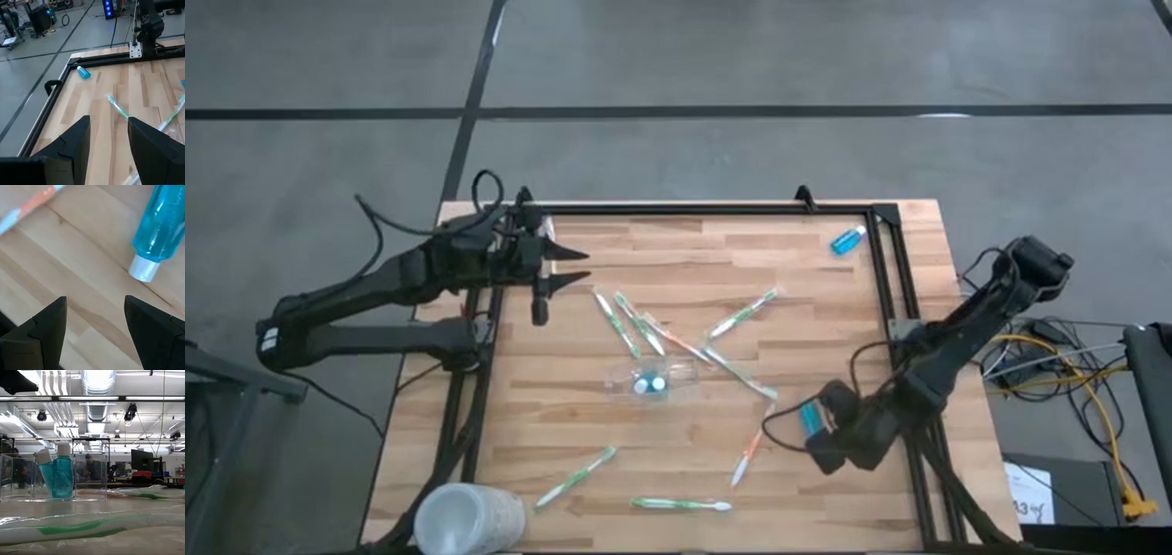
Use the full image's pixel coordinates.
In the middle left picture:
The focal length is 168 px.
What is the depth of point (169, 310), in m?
0.17
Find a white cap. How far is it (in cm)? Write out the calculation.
Pixel: (144, 269)
Endpoints: (132, 263), (154, 274)
Apparent size = √((154 − 132)² + (274 − 263)²) = 25 px
True size ≈ 2.1 cm
Distance from the camera = focal length × true size ÷ apparent size = 168 × 2.1 ÷ 25 = 14.1 cm
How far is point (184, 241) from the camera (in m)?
0.14
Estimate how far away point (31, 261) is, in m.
0.22
